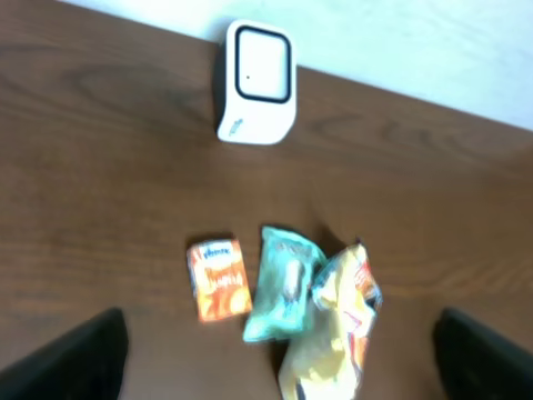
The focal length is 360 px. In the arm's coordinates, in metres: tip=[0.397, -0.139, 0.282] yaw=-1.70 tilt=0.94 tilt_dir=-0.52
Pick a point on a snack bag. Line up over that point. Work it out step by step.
Snack bag: at (291, 256)
Spot straight below the gripper: (132, 341)
Offset right in the picture ~ 0.145 m
Offset up in the picture ~ 0.088 m
Picture right, in the arm's axes = (cos(yaw), sin(yaw)) = (cos(-1.70), sin(-1.70)) = (-0.129, -0.992)
Picture up, in the arm's axes = (-sin(yaw), cos(yaw)) = (0.992, -0.129)
Move = offset right * picture right + offset up * picture up = 0.145 * (-0.129, -0.992) + 0.088 * (0.992, -0.129) = (0.069, -0.155) m
Target = tip + move = (0.397, -0.139) + (0.069, -0.155) = (0.466, -0.294) m
Length of the move = sqrt(0.069**2 + (-0.155)**2) = 0.170 m
Lined up to begin with (within 0.02 m)? 0.170 >= 0.02, so no
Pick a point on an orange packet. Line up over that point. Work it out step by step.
Orange packet: at (214, 259)
Spot straight below the gripper: (132, 341)
Offset right in the picture ~ 0.063 m
Offset up in the picture ~ 0.078 m
Picture right, in the arm's axes = (cos(yaw), sin(yaw)) = (cos(-1.70), sin(-1.70)) = (-0.129, -0.992)
Picture up, in the arm's axes = (-sin(yaw), cos(yaw)) = (0.992, -0.129)
Move = offset right * picture right + offset up * picture up = 0.063 * (-0.129, -0.992) + 0.078 * (0.992, -0.129) = (0.069, -0.073) m
Target = tip + move = (0.397, -0.139) + (0.069, -0.073) = (0.466, -0.212) m
Length of the move = sqrt(0.069**2 + (-0.073)**2) = 0.100 m
Lined up to begin with (within 0.02 m)? 0.100 >= 0.02, so no
